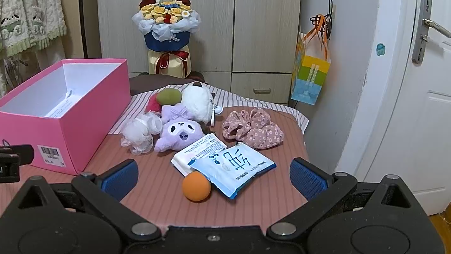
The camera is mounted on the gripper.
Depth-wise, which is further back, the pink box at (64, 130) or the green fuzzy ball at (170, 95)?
The green fuzzy ball.
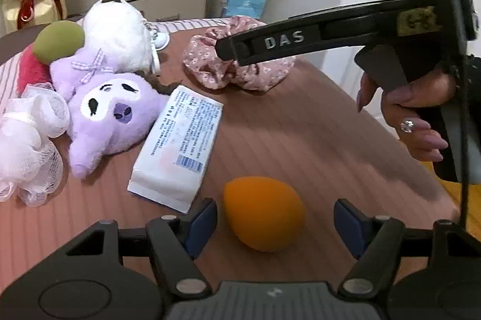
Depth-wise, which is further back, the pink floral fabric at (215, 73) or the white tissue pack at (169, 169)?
The pink floral fabric.
